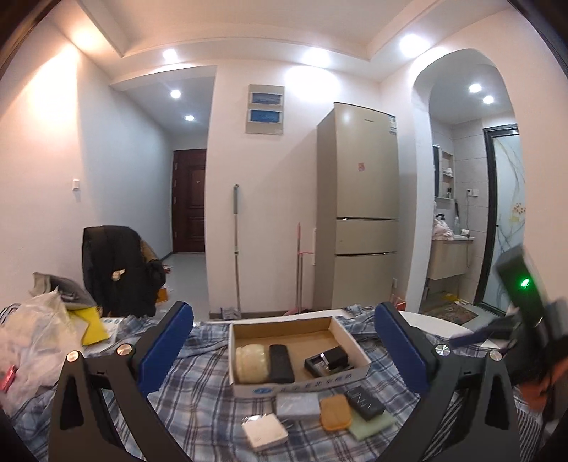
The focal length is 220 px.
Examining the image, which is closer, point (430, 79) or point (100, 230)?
point (100, 230)

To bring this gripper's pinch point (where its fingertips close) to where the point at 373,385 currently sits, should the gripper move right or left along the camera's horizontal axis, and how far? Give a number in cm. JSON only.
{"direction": "right", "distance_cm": 16.1}

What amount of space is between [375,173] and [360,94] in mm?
1104

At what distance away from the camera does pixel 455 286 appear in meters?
2.123

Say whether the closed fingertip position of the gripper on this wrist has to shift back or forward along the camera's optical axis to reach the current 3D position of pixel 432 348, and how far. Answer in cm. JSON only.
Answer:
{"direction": "back", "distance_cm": 6.7}

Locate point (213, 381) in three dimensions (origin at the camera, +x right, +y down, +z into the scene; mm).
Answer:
(-126, 251, 315)

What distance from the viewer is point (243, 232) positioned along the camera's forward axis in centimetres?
179.2

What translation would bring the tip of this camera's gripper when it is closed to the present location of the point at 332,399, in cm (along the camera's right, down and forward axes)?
(7.2, 20.5, 12.8)

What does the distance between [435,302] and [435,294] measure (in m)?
0.255

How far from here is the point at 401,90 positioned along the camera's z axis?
1486 mm

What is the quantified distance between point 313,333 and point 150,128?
12.185 feet

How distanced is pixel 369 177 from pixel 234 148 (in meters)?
1.097

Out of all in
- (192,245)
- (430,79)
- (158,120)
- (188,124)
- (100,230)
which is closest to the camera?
(100,230)

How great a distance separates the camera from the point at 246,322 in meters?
0.541

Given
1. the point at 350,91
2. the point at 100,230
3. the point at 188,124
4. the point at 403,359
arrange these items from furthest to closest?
the point at 188,124 → the point at 350,91 → the point at 100,230 → the point at 403,359

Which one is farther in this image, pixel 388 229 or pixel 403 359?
pixel 388 229

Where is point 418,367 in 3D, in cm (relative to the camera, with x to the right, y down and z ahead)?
(5.1, 4.8, 6.0)

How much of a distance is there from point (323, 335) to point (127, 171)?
296.0cm

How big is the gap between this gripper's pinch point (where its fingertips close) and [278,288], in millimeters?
1812

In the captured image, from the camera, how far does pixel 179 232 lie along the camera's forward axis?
4.169 metres

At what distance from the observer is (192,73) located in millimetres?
1577

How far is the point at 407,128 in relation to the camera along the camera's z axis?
1.544 meters

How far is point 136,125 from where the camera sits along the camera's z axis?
222.8 centimetres

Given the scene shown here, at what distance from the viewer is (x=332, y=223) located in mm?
1492

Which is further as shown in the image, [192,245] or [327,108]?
[192,245]

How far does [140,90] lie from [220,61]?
117.1 cm

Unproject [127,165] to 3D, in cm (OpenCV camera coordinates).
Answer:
(-205.0, -98.2, 220.1)
